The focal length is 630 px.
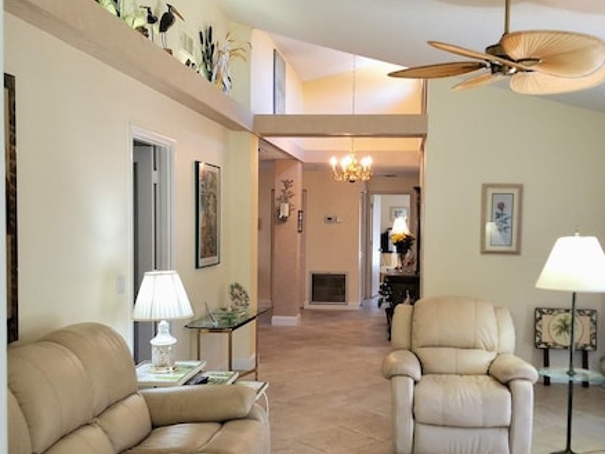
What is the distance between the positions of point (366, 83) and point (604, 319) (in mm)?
4695

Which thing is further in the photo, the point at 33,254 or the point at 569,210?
the point at 569,210

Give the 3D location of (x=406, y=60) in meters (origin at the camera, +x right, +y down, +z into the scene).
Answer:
(0.96, -1.53, 5.77)

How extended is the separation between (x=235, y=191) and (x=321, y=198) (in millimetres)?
4849

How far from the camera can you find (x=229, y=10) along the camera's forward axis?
230 inches

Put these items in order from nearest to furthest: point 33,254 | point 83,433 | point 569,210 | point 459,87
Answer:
point 83,433 < point 33,254 < point 459,87 < point 569,210

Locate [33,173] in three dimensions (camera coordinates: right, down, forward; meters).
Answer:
(-1.27, -0.25, 3.10)

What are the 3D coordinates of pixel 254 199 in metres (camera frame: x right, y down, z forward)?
(-0.48, -0.28, 6.45)

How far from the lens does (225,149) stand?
6206 millimetres

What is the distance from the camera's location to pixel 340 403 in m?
5.16

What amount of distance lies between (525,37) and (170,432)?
2.48 metres

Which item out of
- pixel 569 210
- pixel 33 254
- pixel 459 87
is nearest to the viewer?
pixel 33 254

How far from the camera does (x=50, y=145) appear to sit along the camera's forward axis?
324cm

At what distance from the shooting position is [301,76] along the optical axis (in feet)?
29.1

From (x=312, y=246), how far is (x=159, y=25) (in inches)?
279

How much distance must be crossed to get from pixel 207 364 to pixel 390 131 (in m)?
2.84

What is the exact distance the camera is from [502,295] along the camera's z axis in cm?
593

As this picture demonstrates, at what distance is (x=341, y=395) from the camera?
213 inches

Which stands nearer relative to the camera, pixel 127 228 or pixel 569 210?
pixel 127 228

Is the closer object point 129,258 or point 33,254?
point 33,254

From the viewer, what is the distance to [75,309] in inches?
136

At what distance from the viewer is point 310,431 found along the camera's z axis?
444cm

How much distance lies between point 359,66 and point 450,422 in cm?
598
